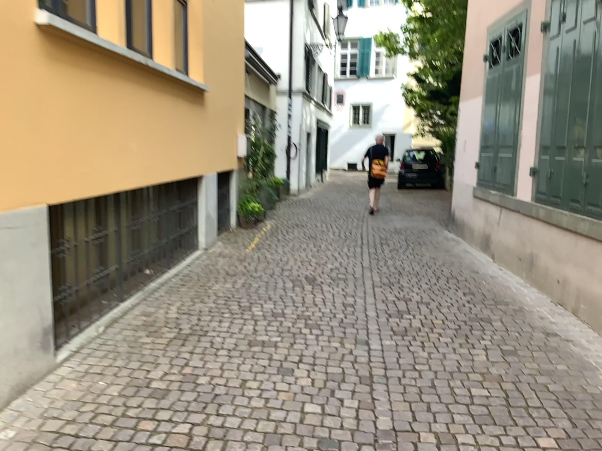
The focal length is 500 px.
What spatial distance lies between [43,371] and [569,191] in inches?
169

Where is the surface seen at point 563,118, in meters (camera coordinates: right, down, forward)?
(2.37, -0.96, 4.56)

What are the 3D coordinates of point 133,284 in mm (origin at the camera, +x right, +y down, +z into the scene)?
(-1473, 515, 4413)

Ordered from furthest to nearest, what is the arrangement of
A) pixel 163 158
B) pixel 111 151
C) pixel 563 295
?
pixel 163 158 > pixel 563 295 > pixel 111 151

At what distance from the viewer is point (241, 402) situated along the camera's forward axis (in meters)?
2.80

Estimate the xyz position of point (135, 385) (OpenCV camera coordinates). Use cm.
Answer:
(-96, 93, 293)

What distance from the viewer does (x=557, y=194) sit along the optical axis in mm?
4667

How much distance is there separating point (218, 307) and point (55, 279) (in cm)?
145

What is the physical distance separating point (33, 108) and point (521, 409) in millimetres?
3165

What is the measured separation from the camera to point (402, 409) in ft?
9.26

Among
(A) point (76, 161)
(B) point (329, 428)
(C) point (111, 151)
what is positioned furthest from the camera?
(C) point (111, 151)

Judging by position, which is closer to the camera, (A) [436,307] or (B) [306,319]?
(B) [306,319]

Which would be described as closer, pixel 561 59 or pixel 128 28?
pixel 128 28

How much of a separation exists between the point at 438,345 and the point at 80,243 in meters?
2.67

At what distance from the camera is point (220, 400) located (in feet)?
9.22

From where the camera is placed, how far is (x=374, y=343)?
372 cm

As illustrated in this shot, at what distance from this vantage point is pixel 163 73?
4776 millimetres

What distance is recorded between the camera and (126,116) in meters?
4.00

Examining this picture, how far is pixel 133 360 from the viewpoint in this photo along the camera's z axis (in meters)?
3.26

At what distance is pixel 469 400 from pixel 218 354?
161cm

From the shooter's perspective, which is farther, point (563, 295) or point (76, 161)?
point (563, 295)

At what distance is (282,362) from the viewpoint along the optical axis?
3.34 metres

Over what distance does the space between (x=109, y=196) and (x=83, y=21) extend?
130 centimetres
